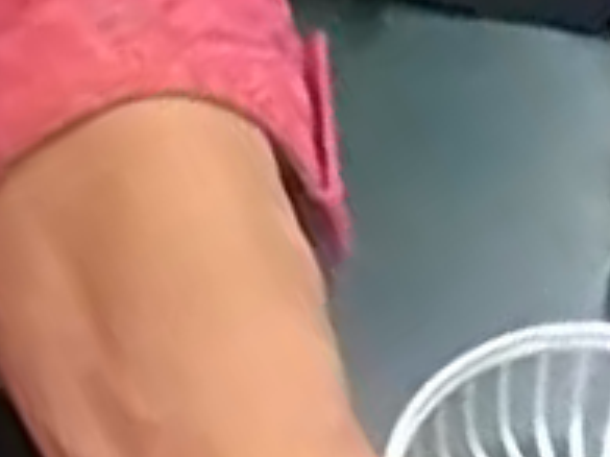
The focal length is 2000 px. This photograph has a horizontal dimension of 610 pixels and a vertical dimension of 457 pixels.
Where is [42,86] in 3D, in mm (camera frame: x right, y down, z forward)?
(-50, -27, 389)

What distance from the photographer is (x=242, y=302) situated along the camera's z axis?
339 mm

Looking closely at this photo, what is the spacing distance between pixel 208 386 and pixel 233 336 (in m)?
0.01

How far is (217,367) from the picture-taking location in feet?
1.07

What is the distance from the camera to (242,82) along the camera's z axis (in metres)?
0.40

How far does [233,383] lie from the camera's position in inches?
12.63

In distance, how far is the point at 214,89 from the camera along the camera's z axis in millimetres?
391

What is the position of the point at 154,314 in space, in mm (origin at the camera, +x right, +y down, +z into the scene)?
(-26, 15, 343)

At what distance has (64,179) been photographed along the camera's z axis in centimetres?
37.4

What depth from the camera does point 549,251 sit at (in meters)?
0.62

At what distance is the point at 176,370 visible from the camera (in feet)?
1.08

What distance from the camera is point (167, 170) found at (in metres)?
0.36

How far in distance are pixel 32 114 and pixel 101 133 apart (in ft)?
0.07

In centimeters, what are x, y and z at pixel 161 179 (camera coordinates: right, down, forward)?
(-2.6, -0.9, 36.2)

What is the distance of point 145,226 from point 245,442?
0.06m
